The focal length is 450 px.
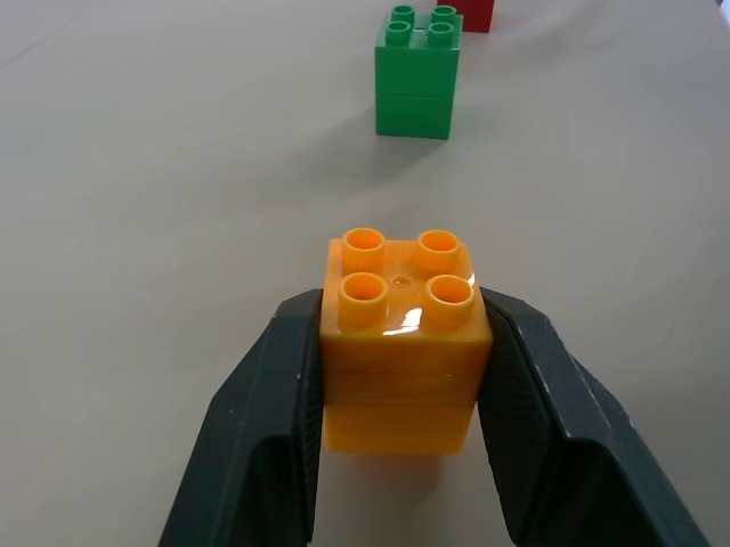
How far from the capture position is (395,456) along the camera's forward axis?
9.2 centimetres

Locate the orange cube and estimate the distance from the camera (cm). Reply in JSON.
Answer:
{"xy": [402, 343], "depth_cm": 7.9}

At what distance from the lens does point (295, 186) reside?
0.573 ft

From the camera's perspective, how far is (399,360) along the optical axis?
0.08 m

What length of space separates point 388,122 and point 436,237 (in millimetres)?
109

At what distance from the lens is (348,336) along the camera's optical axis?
0.08 metres

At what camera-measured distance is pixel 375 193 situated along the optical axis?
168mm

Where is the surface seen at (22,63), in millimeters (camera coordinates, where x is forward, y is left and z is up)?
(278, 214, 133)

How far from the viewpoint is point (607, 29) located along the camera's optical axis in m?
0.24

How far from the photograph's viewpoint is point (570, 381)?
0.214ft

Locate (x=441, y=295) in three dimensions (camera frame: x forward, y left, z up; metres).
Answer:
(0.084, -0.014, -0.004)

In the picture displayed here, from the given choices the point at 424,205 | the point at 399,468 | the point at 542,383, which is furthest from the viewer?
the point at 424,205

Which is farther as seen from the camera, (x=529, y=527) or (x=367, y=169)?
(x=367, y=169)

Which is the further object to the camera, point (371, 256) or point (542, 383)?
point (371, 256)

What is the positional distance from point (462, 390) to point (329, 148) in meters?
0.13

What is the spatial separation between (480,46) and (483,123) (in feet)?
0.24

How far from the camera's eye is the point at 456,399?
8.9 cm

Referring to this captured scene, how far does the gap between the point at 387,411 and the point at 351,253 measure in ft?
0.11
